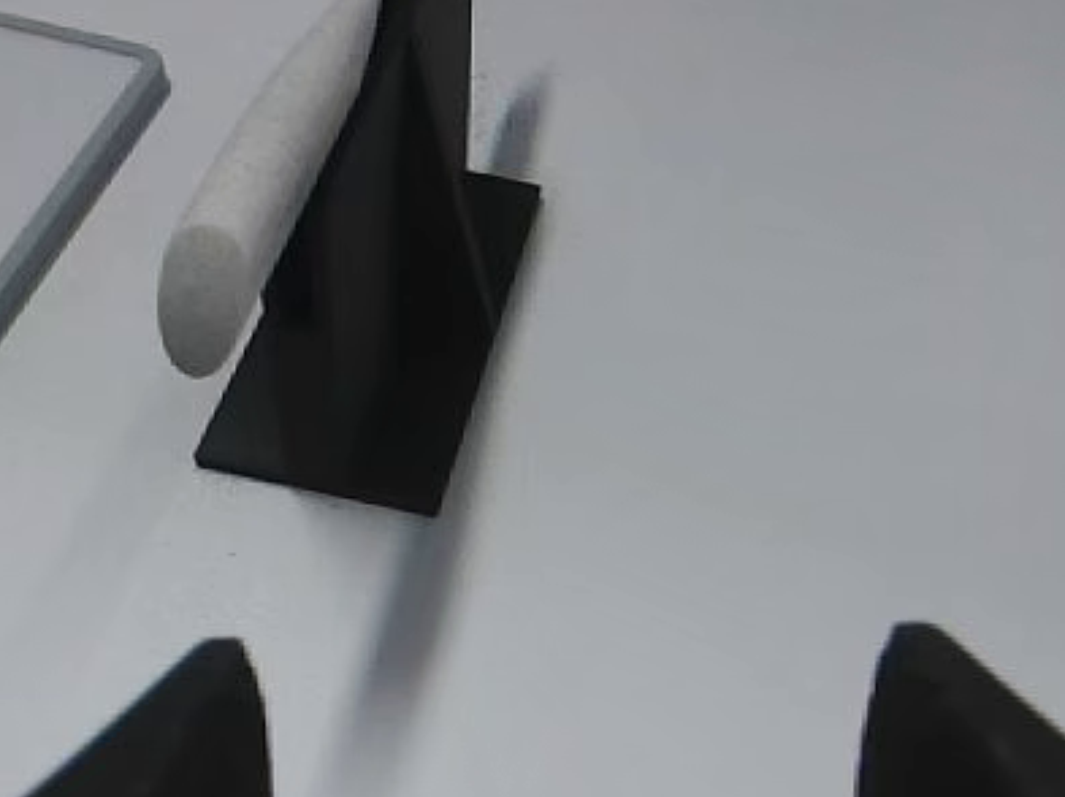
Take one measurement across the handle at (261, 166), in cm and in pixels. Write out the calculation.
Physical span ≈ 2.1 cm
Endpoints: (223, 149), (311, 190)
Apparent span = √((311 − 223)² + (190 − 149)²) = 97 px
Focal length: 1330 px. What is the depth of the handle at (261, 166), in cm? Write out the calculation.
Distance from the camera = focal length × physical span ÷ apparent span = 1330 × 2.1 ÷ 97 = 28.8 cm
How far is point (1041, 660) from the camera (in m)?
0.40
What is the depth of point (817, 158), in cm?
53.3
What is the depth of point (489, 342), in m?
0.45
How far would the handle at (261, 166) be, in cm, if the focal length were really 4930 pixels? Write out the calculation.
Distance from the camera = focal length × physical span ÷ apparent span = 4930 × 2.1 ÷ 97 = 106.7 cm
